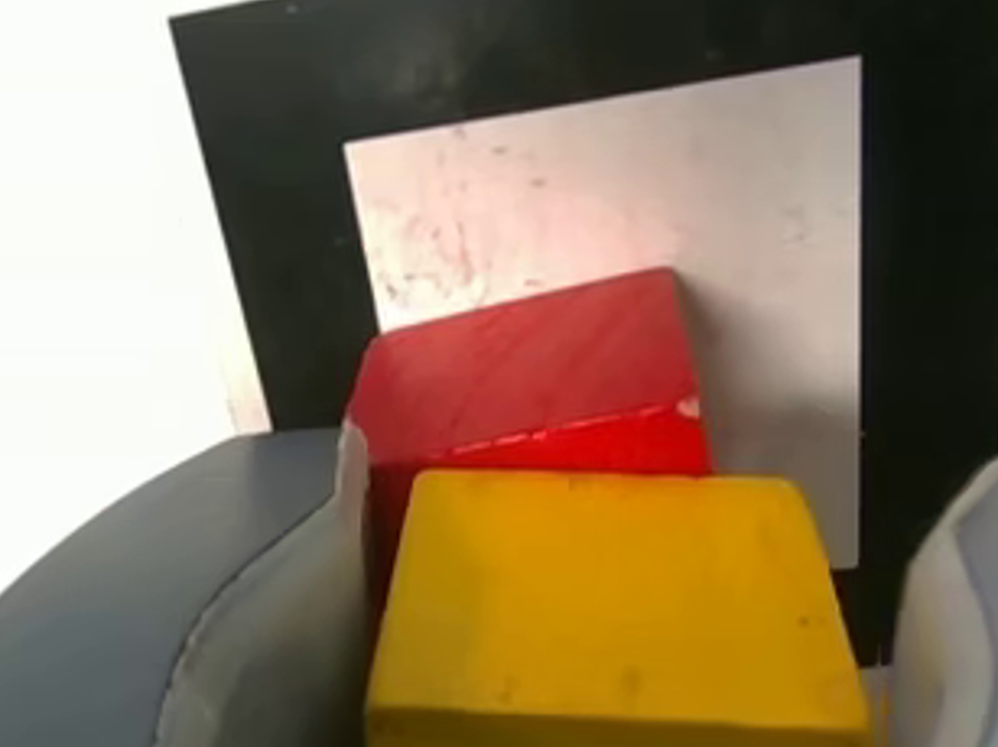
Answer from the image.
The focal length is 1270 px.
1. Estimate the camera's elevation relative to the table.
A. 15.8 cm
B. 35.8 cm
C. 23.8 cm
A. 15.8 cm
